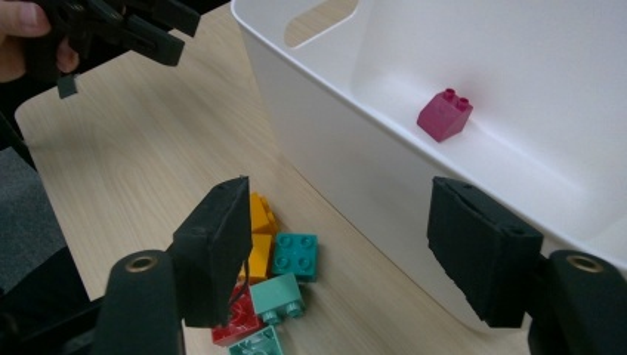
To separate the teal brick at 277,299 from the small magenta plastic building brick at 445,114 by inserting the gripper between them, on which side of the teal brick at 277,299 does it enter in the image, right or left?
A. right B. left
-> A
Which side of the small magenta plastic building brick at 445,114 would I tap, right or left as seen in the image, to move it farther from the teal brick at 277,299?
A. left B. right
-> A
